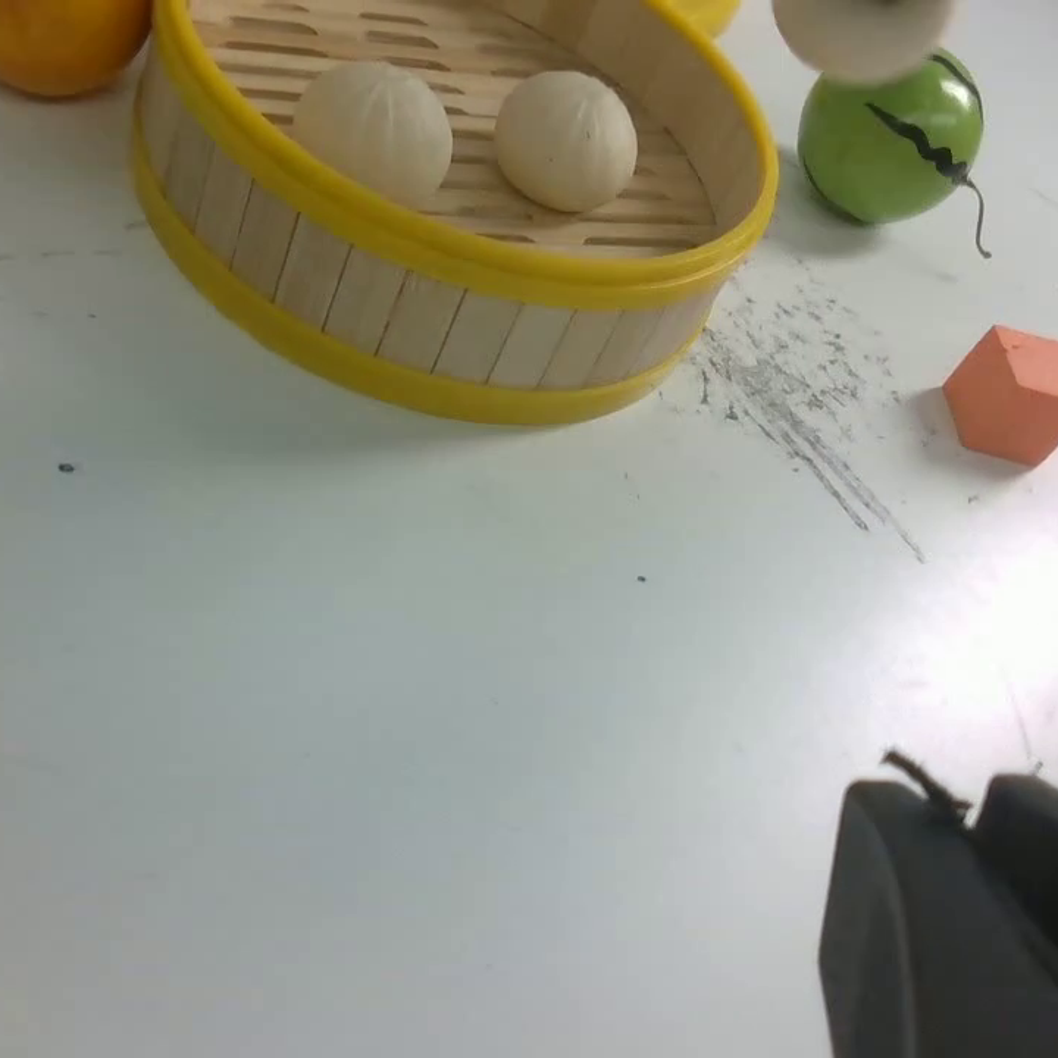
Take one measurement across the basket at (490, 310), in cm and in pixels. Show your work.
Physical size ~ 21.4 cm
Opposite edges: (146, 212), (769, 212)
Size in the image = 769 - 146 = 623 px
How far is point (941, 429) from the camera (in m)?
0.527
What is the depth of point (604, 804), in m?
0.367
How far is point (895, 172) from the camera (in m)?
0.557
